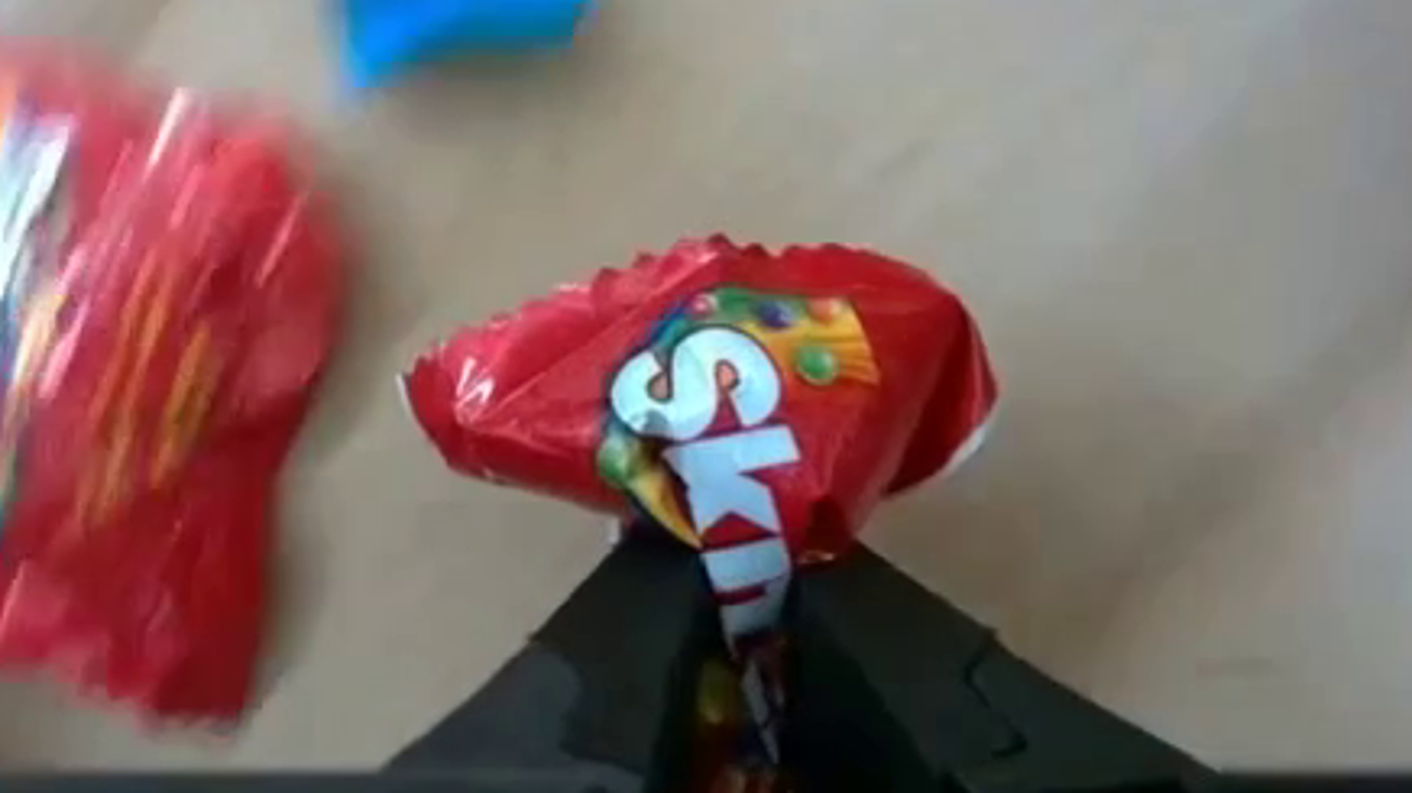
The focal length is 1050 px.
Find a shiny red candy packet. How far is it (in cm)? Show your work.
Position in the image: (102, 357)
Opposite edges: (19, 666), (156, 93)
Size in pixels = sqrt((156 - 19)^2 + (666 - 93)^2) = 589 px
Physical size: about 8.1 cm
Distance from the camera = focal length * physical size / size in pixels = 1050 * 8.1 / 589 = 14.4 cm
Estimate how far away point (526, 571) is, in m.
0.14
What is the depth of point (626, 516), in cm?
9.5
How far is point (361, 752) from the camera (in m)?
0.14
